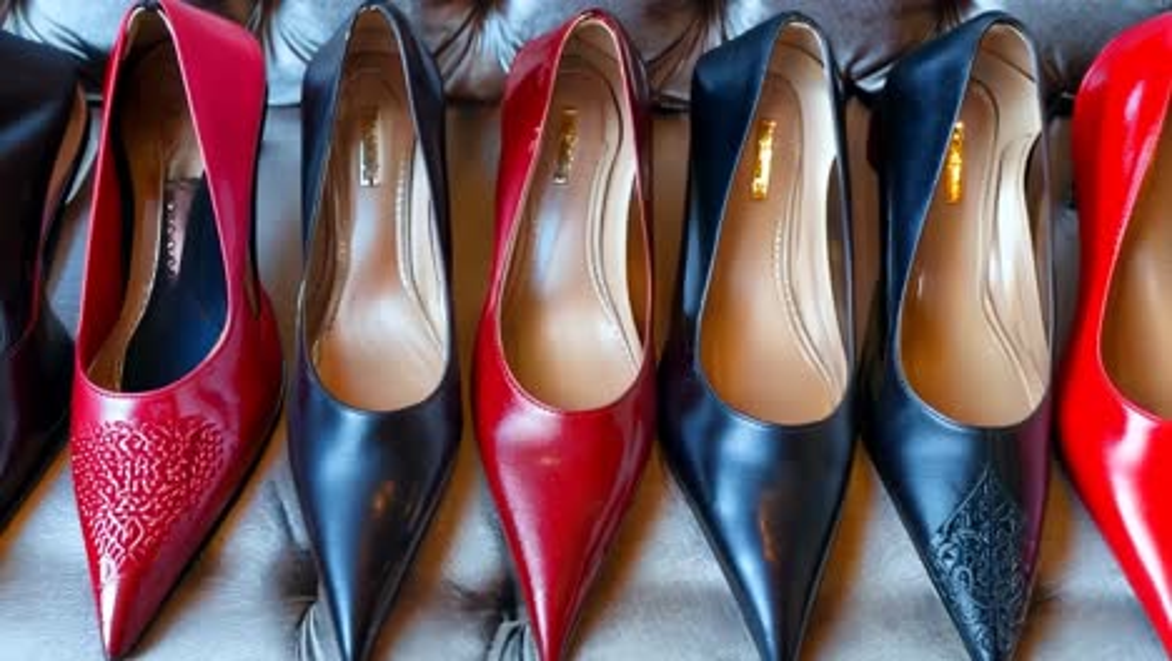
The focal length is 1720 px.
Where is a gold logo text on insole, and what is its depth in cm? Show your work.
Pixel: (762, 158)
Opposite edges: (760, 199), (767, 121)
Size in pixels = sqrt((767 - 760)^2 + (199 - 121)^2) = 78 px
Physical size ≈ 3.0 cm
Distance = focal length * physical size / size in pixels = 1720 * 3.0 / 78 = 66.2 cm
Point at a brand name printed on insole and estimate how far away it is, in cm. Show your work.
Pixel: (176, 221)
Opposite edges: (169, 276), (179, 181)
Size in pixels = sqrt((179 - 169)^2 + (276 - 181)^2) = 96 px
Physical size ≈ 3.6 cm
Distance = focal length * physical size / size in pixels = 1720 * 3.6 / 96 = 64.5 cm
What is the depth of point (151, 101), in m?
0.649
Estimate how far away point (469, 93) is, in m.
0.695
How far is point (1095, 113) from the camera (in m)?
0.642
